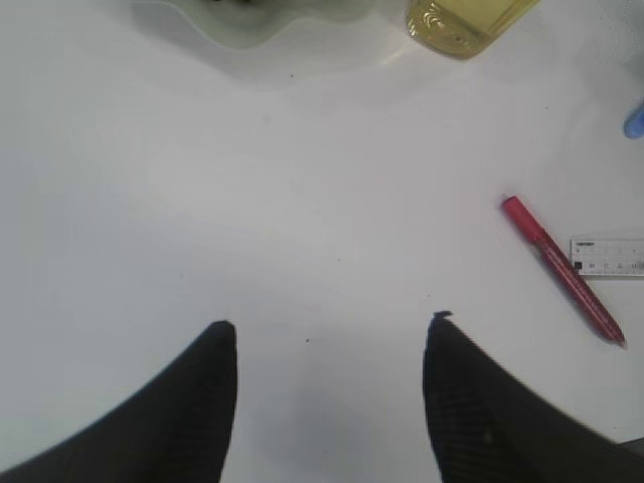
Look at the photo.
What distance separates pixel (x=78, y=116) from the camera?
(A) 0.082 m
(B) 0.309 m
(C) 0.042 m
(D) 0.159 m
(B)
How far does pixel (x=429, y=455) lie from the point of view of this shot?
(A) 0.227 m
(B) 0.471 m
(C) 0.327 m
(C)
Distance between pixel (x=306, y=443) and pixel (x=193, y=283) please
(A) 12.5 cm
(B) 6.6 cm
(A)
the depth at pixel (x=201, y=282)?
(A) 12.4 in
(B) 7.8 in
(A)
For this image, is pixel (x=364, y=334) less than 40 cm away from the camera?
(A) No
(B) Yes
(B)
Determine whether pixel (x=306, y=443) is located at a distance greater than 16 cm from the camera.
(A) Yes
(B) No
(A)
